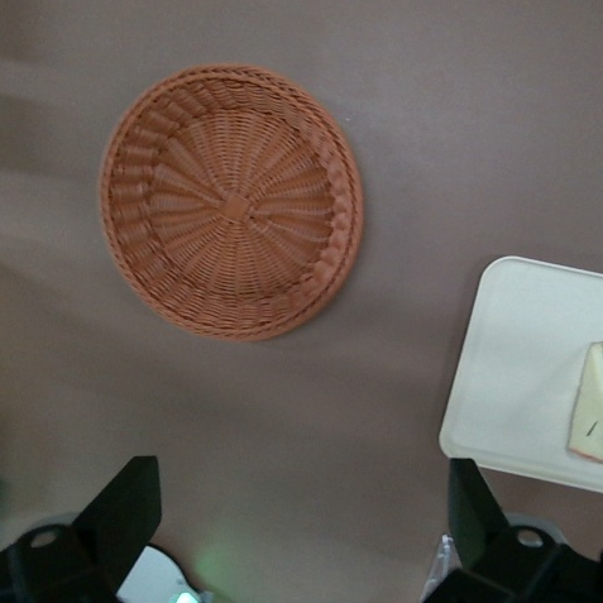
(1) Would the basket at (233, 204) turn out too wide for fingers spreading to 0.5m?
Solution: No
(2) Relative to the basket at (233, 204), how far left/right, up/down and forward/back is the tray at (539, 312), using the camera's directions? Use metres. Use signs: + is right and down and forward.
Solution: (+0.356, +0.125, +0.010)
